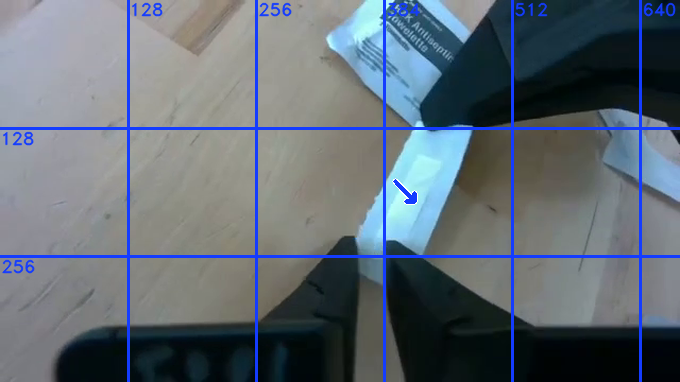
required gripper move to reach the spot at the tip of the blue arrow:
right 1.4 cm, then up 1.2 cm, then forward 1.4 cm
